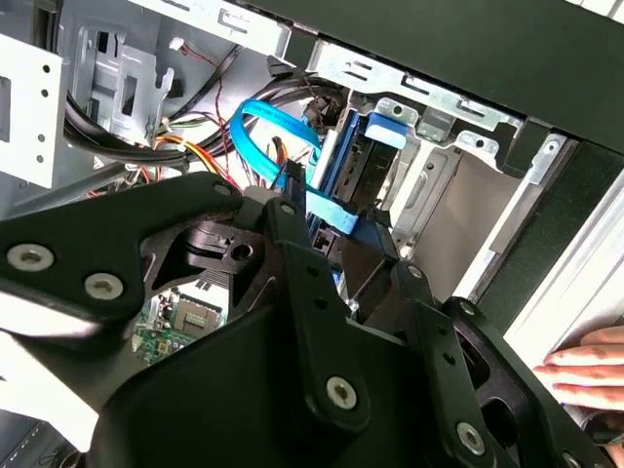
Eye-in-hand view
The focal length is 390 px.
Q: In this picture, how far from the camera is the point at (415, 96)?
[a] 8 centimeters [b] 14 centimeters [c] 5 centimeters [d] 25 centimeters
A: [b] 14 centimeters
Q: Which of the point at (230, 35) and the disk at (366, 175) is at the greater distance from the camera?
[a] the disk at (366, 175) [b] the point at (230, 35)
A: [a] the disk at (366, 175)
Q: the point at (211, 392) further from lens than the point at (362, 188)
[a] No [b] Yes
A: [a] No
